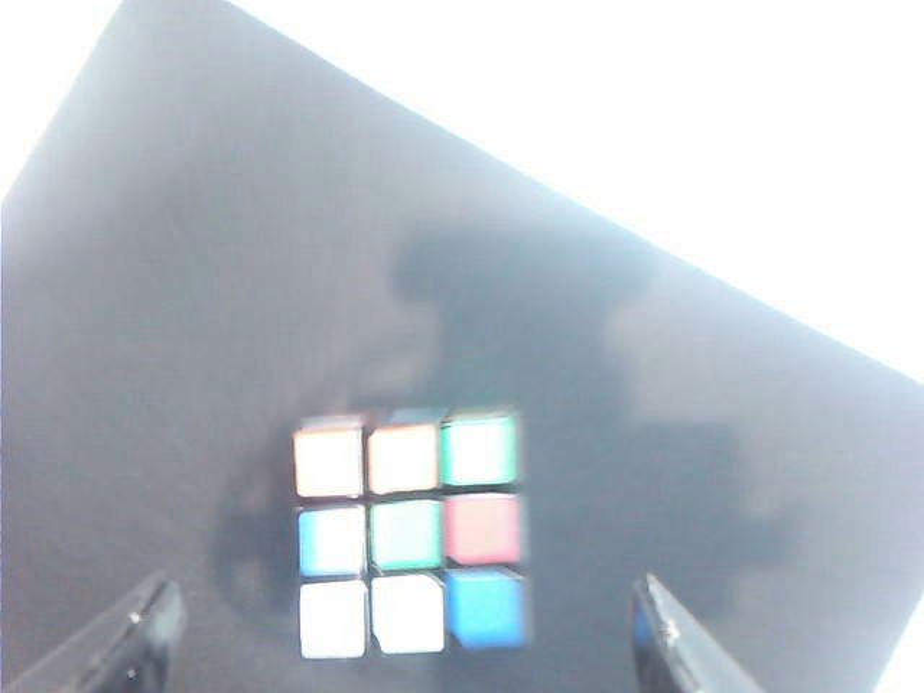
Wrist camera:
[request] Determine if the end effector, advanced 2 centimetres along its pointing direction, would still be short of the cube at pixel (406, 599).
[A] Yes
[B] No
[reply] A
[request] By how much, and which way, is the cube at pixel (406, 599) off to the side of the gripper?
[reply] left 0.8 centimetres
